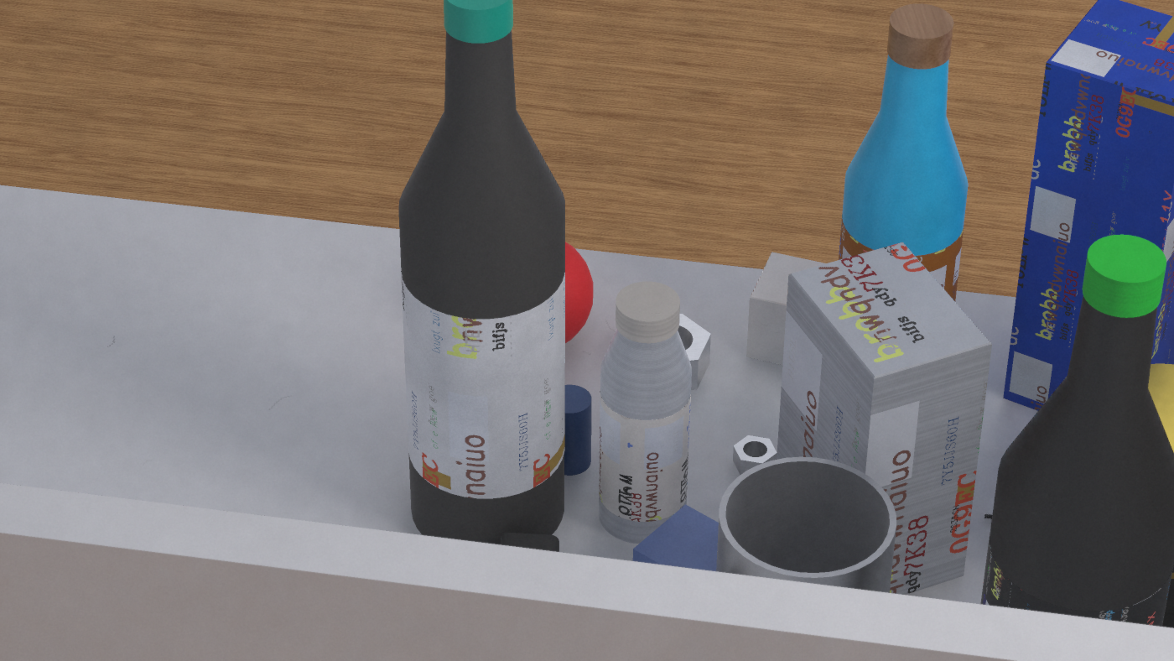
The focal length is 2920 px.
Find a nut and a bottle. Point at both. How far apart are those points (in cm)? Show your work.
Nut: at (752, 450), depth ≈ 147.7 cm
Bottle: at (644, 414), depth ≈ 137.6 cm
Offset in the image plane ≈ 6.0 cm
Depth offset = 147.7 − 137.6 = 10.1 cm
Straight-line distance = √(offset in the image plane² + depth offset²) = √(6.0² + 10.1²) = 11.7 cm
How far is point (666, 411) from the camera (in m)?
1.378
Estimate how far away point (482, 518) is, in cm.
140.3
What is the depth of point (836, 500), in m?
1.322
